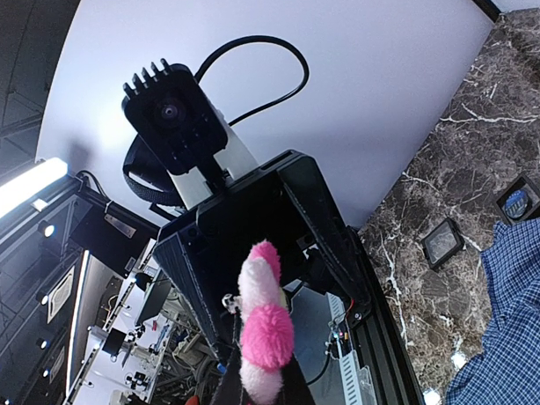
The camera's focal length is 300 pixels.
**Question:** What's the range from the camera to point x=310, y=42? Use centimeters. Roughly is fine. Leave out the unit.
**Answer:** 60

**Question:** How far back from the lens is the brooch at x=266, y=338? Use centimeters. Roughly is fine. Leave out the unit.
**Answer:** 7

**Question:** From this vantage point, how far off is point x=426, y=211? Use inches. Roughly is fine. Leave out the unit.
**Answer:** 21

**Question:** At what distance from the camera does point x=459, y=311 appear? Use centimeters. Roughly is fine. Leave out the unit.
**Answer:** 35

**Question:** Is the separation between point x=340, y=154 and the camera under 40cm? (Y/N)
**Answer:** N

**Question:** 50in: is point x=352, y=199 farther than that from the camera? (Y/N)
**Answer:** N

